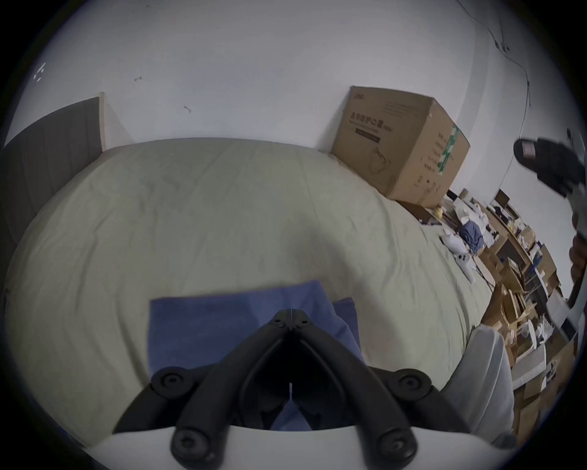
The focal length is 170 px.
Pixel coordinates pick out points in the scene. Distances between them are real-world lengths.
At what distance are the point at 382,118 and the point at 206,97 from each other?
0.904 meters

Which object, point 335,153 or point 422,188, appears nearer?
point 422,188

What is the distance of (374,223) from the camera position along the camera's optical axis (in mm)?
457

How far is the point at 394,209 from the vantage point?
596mm

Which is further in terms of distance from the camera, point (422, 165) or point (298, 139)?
point (298, 139)

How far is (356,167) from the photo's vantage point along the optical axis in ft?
2.829

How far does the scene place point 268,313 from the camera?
0.673ft

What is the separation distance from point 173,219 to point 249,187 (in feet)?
0.701

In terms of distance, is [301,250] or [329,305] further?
[301,250]

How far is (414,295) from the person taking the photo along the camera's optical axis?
0.287m

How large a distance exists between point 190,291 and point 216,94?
3.198 feet

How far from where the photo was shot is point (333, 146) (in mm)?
1060

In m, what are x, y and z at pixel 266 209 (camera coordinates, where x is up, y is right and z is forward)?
(0.059, -0.060, 0.378)

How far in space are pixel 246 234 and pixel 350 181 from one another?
549mm

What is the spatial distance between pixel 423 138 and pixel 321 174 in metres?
0.464

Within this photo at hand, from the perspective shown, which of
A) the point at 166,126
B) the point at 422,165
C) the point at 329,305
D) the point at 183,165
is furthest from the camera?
the point at 166,126

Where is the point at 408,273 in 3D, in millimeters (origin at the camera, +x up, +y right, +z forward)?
(-85, 258, 332)

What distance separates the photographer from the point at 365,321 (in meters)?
0.228

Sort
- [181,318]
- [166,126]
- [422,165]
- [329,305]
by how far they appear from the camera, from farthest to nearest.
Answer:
[166,126] → [422,165] → [329,305] → [181,318]

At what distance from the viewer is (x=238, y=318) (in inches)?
7.58

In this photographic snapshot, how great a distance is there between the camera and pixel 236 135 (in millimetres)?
855

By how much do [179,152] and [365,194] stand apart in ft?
2.466

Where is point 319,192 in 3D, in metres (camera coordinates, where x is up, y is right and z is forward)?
(0.129, 0.078, 0.510)
